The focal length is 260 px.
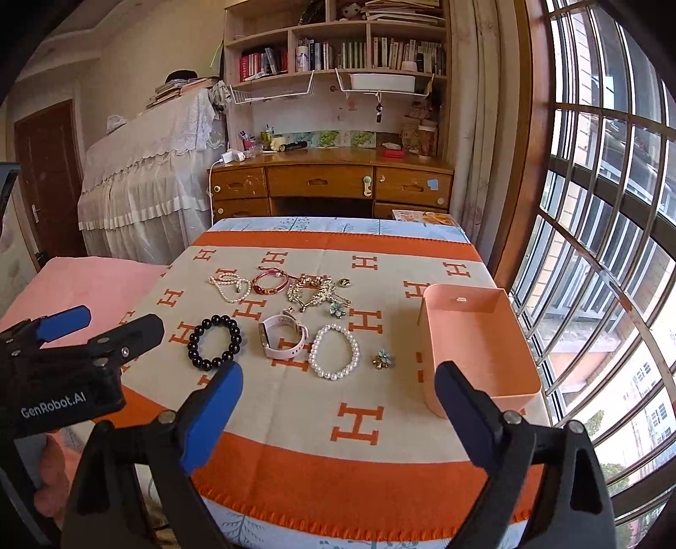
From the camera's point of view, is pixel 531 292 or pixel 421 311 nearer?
pixel 421 311

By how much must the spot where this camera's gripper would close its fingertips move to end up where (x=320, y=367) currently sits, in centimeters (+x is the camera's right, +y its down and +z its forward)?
(-2.2, 5.3, 16.5)

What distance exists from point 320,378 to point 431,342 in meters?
0.129

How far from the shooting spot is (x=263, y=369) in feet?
0.957

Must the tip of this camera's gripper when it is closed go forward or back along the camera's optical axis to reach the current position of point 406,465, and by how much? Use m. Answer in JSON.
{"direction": "forward", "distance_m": 0.068}

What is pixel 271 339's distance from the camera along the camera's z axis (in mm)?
329

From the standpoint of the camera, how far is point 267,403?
25.5 centimetres

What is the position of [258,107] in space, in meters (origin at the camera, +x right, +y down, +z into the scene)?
(-0.521, -1.191, 1.305)

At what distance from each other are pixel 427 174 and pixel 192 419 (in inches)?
44.30

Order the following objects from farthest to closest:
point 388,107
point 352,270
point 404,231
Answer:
point 388,107, point 404,231, point 352,270

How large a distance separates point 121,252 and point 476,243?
219.7 cm

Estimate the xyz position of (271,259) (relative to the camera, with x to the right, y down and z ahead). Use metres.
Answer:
(-0.130, -0.061, 0.488)

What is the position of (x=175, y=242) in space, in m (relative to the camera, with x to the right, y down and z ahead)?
(-0.957, -0.285, 1.280)

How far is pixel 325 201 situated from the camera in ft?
3.834

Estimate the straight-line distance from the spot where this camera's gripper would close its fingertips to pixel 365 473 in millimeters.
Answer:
148

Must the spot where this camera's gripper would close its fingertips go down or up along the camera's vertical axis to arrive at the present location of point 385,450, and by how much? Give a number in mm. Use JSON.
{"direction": "down", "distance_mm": 117}

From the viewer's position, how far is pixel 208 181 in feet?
3.494

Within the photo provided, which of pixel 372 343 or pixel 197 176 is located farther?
pixel 197 176

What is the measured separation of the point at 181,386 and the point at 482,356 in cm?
38.7

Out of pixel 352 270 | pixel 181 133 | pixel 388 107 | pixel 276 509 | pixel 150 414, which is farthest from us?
pixel 388 107

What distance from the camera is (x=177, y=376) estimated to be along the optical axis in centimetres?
27.4

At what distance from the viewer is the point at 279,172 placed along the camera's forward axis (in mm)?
1076

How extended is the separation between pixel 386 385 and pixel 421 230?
16.78 inches

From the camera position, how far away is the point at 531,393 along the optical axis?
0.192m

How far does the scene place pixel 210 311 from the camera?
0.372 m

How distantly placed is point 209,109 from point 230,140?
0.247 meters

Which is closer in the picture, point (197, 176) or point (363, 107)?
point (197, 176)
